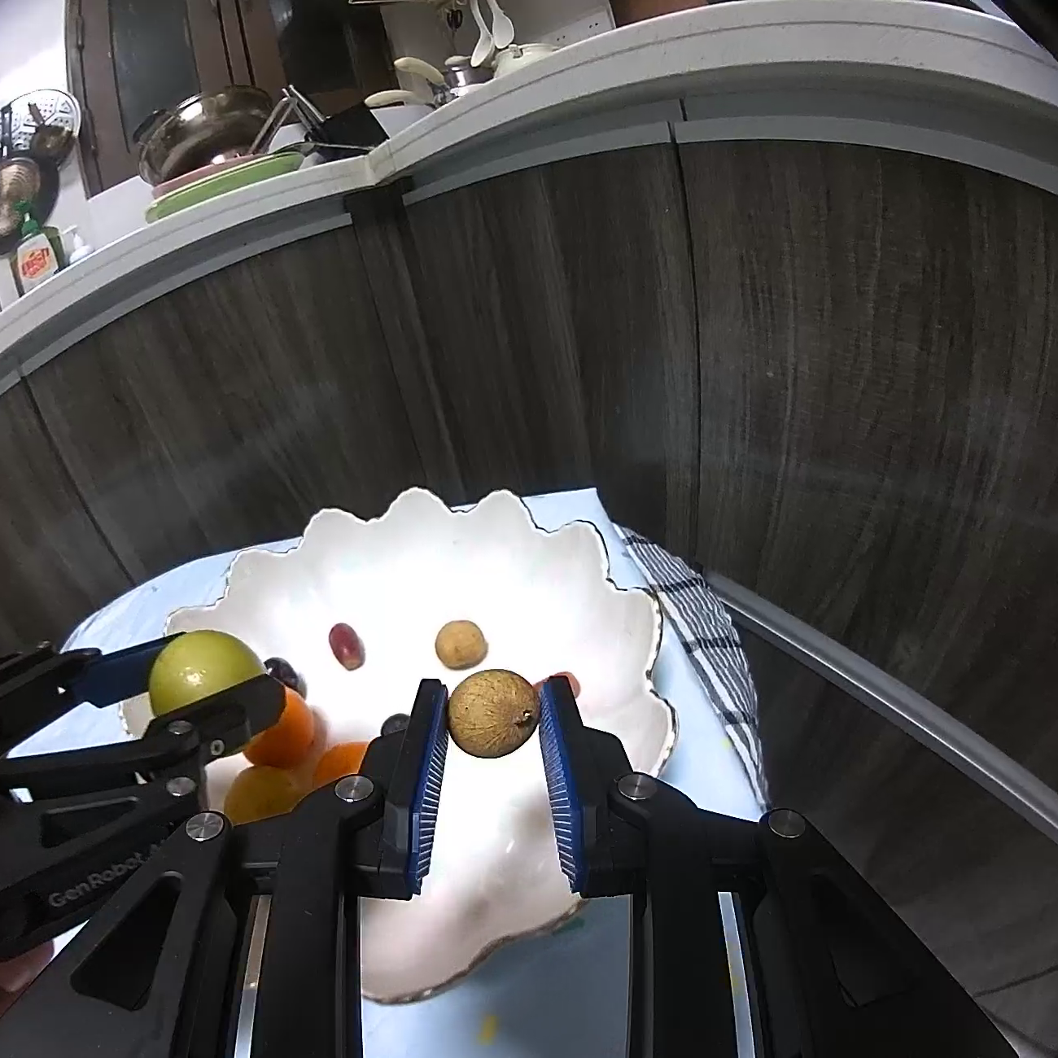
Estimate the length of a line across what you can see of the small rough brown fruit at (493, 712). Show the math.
Physical span ≈ 2.1 cm
Opposite edges: (493, 669), (493, 757)
Span in pixels = 757 - 669 = 88 px
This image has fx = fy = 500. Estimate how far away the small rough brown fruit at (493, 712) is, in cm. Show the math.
Distance from the camera = focal length × physical span / span in pixels = 500 × 2.1 / 88 = 11.9 cm
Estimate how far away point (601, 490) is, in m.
0.444
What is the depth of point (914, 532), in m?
0.205
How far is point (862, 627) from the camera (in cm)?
26.4
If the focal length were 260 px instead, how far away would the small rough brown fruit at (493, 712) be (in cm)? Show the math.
Distance from the camera = focal length × physical span / span in pixels = 260 × 2.1 / 88 = 6.2 cm
